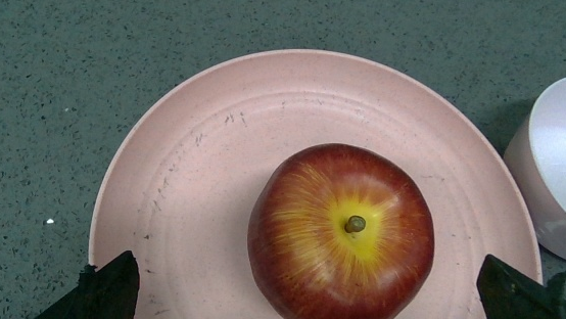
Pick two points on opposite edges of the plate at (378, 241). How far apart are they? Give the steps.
Physical size: about 21.8 cm
Opposite edges: (90, 241), (535, 241)
Size in the image = 535 - 90 = 445 px
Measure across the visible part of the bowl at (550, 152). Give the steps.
Physical size: about 9.3 cm
Opposite edges: (549, 87), (549, 249)
Size in the image = 249 - 87 = 162 px
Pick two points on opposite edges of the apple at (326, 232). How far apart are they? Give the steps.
Physical size: about 7.0 cm
Opposite edges: (260, 193), (419, 288)
Size in the image = sqrt((419 - 260)^2 + (288 - 193)^2) = 185 px
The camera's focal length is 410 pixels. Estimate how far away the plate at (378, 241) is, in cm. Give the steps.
Depth = focal length * physical size / size in the image = 410 * 21.8 / 445 = 20.1 cm
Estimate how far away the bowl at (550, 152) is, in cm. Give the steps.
Depth = focal length * physical size / size in the image = 410 * 9.3 / 162 = 23.5 cm
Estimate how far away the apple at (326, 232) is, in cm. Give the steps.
Depth = focal length * physical size / size in the image = 410 * 7.0 / 185 = 15.5 cm
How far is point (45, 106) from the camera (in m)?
0.245
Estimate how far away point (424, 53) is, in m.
0.296
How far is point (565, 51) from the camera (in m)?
0.314
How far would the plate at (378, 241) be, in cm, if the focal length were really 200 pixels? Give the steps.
Depth = focal length * physical size / size in the image = 200 * 21.8 / 445 = 9.8 cm
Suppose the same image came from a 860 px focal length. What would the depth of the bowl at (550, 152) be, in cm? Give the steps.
Depth = focal length * physical size / size in the image = 860 * 9.3 / 162 = 49.4 cm
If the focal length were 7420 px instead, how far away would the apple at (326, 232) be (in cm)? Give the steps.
Depth = focal length * physical size / size in the image = 7420 * 7.0 / 185 = 280.8 cm
